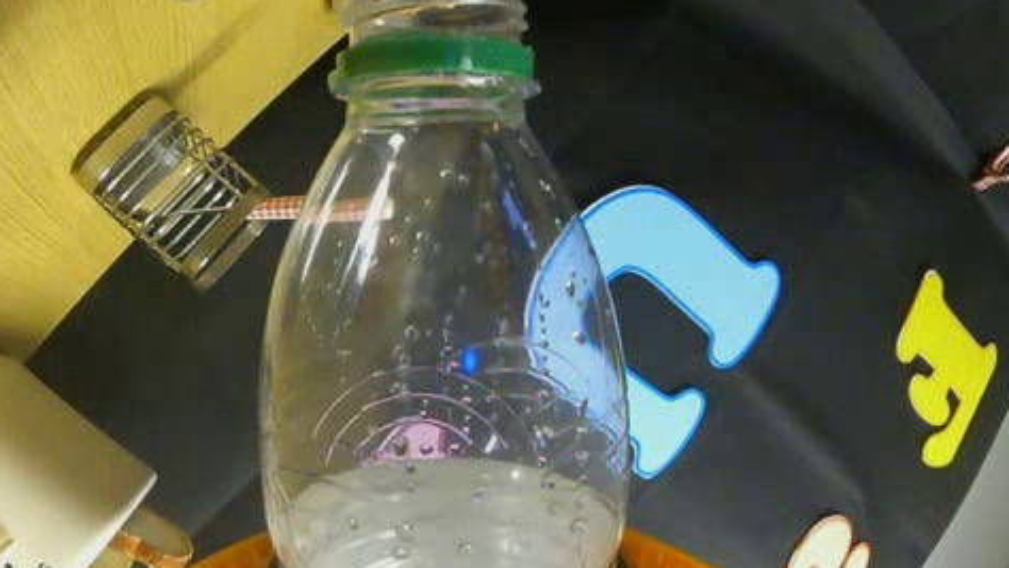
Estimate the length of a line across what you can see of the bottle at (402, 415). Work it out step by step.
True size: about 5.4 cm
Endpoints: (259, 423), (623, 404)
Size in pixels = sqrt((623 - 259)^2 + (423 - 404)^2) = 364 px
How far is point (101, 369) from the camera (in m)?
0.594
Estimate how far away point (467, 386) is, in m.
0.089
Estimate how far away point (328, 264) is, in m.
0.096
